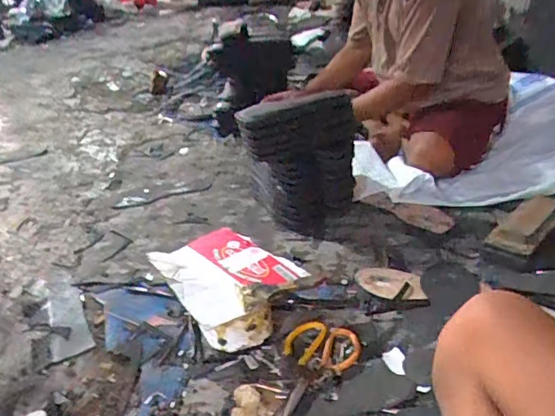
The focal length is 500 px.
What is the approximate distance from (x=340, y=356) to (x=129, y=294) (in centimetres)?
40.9

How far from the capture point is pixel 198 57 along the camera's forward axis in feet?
6.758

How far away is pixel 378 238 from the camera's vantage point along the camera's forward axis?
1.052 metres

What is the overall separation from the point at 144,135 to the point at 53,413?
97.5 cm

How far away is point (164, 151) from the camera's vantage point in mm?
1472

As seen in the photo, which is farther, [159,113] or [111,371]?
[159,113]

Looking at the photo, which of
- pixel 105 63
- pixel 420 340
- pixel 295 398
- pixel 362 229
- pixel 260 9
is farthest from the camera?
pixel 260 9

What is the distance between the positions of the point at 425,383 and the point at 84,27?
92.36 inches

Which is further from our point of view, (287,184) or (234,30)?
(234,30)

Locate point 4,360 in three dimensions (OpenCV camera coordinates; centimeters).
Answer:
(-44.8, 24.9, 82.7)

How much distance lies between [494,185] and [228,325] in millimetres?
757

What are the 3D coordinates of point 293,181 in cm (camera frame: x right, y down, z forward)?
(3.6, -6.0, 113.4)

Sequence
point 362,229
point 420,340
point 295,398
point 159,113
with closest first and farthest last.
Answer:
point 295,398, point 420,340, point 362,229, point 159,113

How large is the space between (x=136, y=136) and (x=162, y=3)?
1.478 metres

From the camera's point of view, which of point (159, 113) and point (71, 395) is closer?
point (71, 395)

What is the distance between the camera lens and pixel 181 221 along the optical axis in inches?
44.69

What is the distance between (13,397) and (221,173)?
2.293ft

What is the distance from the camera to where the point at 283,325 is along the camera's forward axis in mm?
859

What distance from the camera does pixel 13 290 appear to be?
973mm

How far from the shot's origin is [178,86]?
1.921 meters

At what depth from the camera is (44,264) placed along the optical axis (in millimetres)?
1050

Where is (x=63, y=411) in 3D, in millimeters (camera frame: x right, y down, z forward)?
(-311, 296, 734)

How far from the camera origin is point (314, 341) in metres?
0.821
